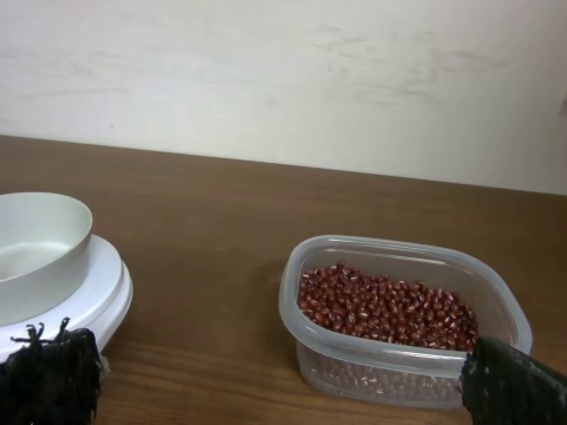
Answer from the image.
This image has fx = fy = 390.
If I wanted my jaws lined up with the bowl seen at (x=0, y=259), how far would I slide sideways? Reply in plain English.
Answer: Measured sideways from the fingers, the position of the bowl seen at (x=0, y=259) is 23.5 cm to the left.
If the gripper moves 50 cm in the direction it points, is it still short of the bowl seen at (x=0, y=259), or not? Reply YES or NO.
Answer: NO
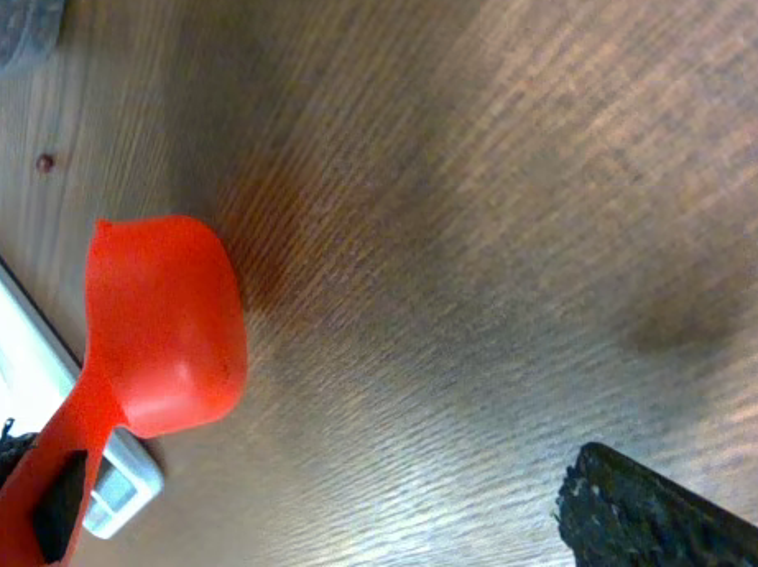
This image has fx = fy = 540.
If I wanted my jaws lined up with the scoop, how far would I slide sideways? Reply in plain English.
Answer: Measured sideways from the fingers, the position of the scoop is 4.0 cm to the left.
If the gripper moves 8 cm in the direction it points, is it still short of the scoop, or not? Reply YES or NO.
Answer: NO
